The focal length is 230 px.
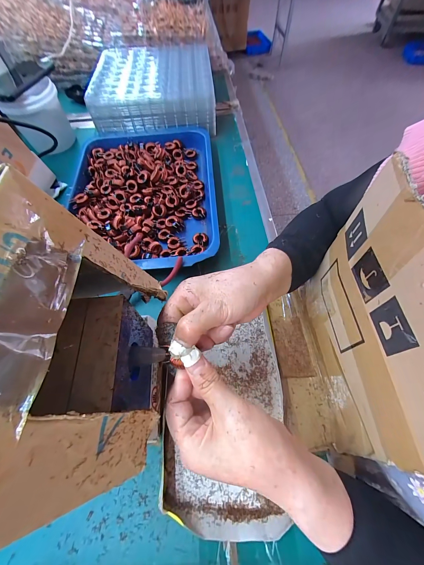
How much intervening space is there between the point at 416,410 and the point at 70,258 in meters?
0.256

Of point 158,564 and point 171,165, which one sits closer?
point 158,564

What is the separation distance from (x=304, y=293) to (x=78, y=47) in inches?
36.77

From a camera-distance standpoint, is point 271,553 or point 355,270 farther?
point 271,553

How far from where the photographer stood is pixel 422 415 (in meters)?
0.157

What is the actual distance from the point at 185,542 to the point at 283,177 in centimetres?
169.0

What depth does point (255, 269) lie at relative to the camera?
0.236 m

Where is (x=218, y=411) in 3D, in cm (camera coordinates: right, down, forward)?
(0.5, 10.0, 18.1)

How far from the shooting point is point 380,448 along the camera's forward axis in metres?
0.202

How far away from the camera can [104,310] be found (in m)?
0.186

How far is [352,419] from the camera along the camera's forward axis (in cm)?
24.6

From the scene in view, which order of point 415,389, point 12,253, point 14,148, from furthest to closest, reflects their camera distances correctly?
point 14,148 > point 415,389 > point 12,253

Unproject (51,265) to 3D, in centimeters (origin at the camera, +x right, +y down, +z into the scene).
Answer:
(-9.5, -1.0, 13.8)

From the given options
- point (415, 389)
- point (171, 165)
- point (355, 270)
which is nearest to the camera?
point (415, 389)

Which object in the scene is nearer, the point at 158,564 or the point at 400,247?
the point at 400,247

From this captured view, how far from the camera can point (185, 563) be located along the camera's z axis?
0.792ft

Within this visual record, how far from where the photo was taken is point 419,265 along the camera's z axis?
150 millimetres

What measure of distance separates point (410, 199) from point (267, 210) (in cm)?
33.2

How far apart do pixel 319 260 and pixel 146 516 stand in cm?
36.1

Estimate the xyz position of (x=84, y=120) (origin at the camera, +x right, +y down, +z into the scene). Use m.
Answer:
(-0.352, -0.449, 0.647)

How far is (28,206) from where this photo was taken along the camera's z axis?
0.140m

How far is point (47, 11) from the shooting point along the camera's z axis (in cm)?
70.7

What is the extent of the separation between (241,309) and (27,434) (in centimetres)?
16.2
